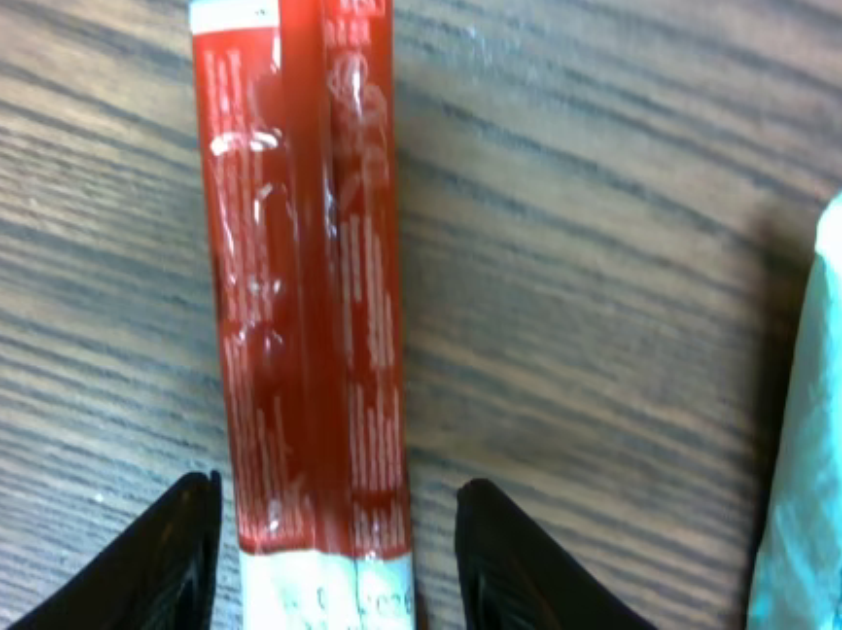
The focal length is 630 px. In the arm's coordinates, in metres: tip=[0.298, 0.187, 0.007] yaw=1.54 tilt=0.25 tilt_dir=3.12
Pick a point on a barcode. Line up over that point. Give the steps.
Barcode: at (216, 8)
Spot straight below the gripper: (341, 508)
Offset right in the image ≈ -0.017 m
Offset up in the image ≈ 0.072 m
Image right, in the arm's axes = (cos(yaw), sin(yaw)) = (cos(1.54), sin(1.54)) = (0.031, 1.000)
Image up, in the arm's axes = (-sin(yaw), cos(yaw)) = (-1.000, 0.031)
Move = offset right × image right + offset up × image up = -0.017 × (0.031, 1.000) + 0.072 × (-1.000, 0.031) = (-0.073, -0.015) m
New position = tip + move = (0.298, 0.187) + (-0.073, -0.015) = (0.225, 0.172) m
Length of the move = √((-0.073)² + (-0.015)²) = 0.075 m
Lined up already (within 0.02 m)? 0.075 ≥ 0.02, so no
